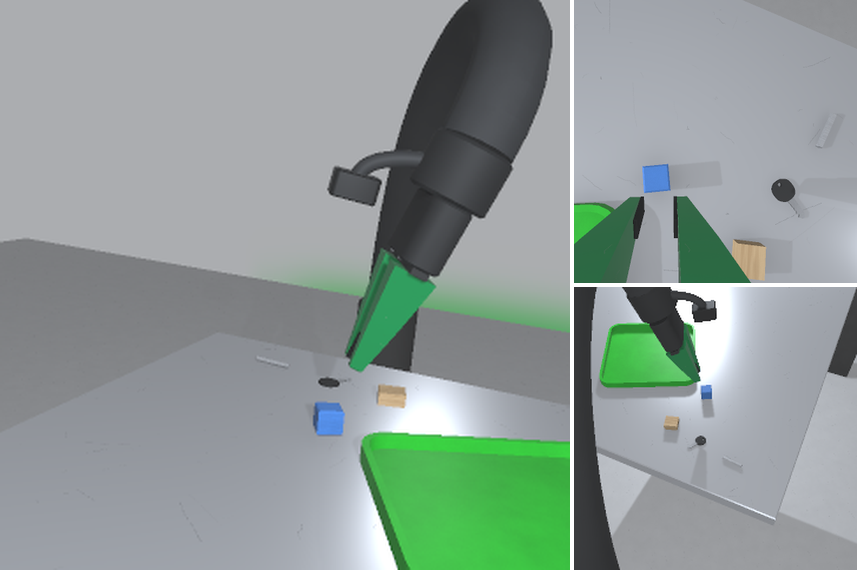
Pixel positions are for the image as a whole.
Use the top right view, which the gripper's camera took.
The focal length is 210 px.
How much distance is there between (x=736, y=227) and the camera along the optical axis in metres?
0.204

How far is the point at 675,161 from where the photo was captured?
0.202 m

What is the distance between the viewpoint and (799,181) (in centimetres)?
22.7

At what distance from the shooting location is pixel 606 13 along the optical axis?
8.39 inches

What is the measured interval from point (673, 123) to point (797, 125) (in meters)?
0.131

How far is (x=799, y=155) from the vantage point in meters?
0.232

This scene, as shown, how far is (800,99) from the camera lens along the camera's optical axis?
0.802 ft

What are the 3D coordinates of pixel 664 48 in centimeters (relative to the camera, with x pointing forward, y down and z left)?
(22.1, -10.3, 5.6)

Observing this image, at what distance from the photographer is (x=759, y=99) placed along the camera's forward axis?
0.234m

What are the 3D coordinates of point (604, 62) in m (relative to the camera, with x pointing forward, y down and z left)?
(0.203, -0.085, 0.119)

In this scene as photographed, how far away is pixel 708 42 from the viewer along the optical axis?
0.234 meters

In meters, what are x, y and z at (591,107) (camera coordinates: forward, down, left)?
(0.192, -0.035, 0.127)

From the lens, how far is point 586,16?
0.207 m

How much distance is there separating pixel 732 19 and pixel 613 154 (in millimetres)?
201
